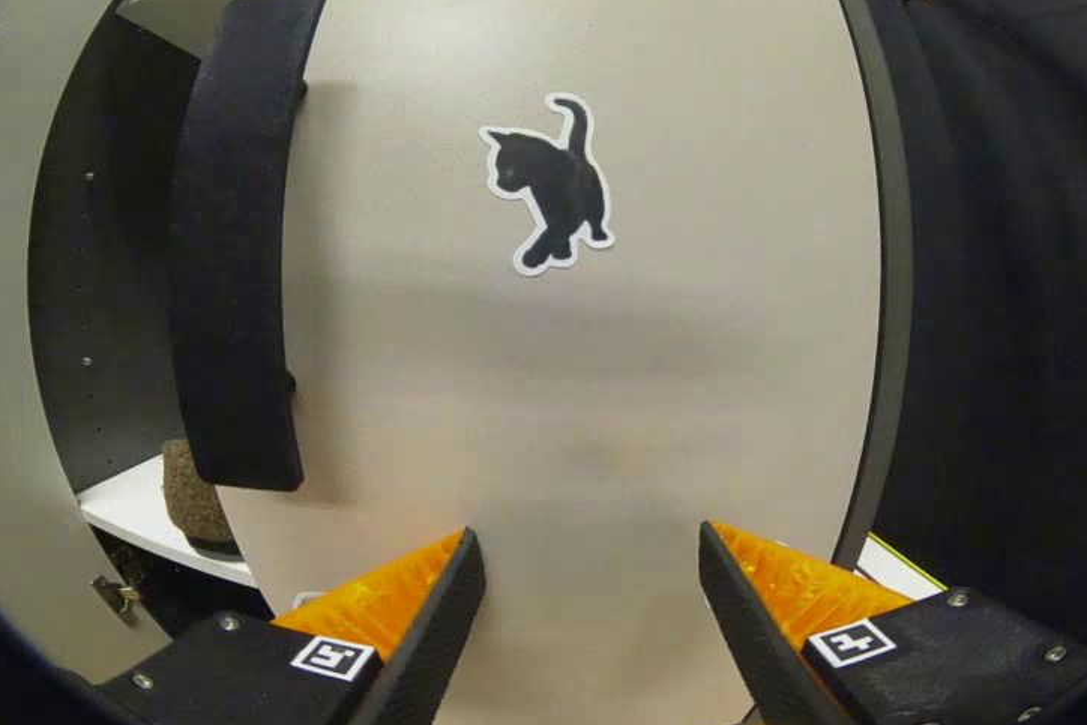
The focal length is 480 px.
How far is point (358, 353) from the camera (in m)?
0.133
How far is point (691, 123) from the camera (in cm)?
14.3
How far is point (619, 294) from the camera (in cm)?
14.4
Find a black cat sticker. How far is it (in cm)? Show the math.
Location: (544, 173)
Edges: (498, 195), (600, 171)
Size in the image = sqrt((600 - 498)**2 + (195 - 171)**2) = 105 px
Real size ~ 3.2 cm
Depth = focal length * real size / size in the image = 480 * 3.2 / 105 = 14.6 cm
